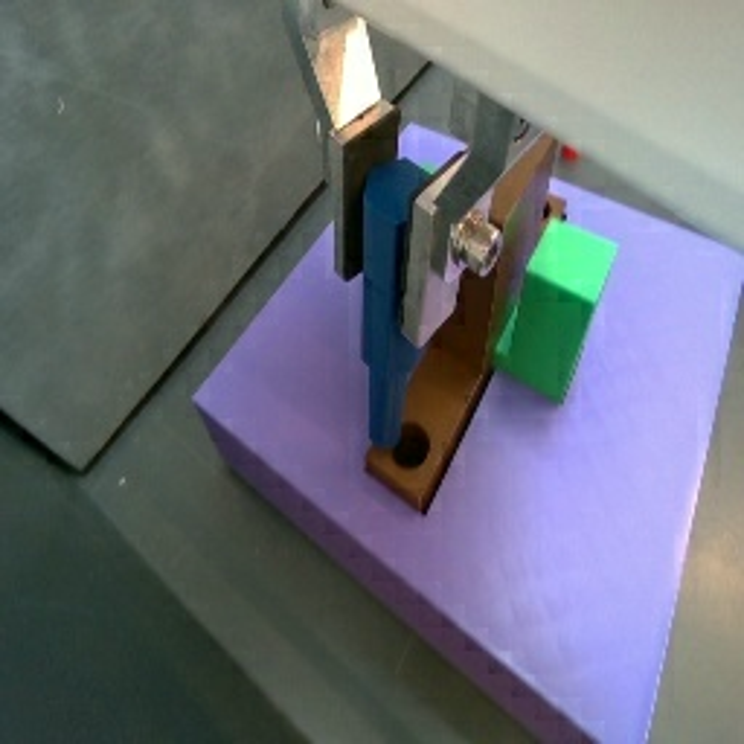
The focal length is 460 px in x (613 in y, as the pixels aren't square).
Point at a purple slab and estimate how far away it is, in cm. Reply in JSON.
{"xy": [547, 562], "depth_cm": 19.1}
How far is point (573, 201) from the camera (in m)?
0.294
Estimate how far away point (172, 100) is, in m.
0.334
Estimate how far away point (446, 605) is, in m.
0.186
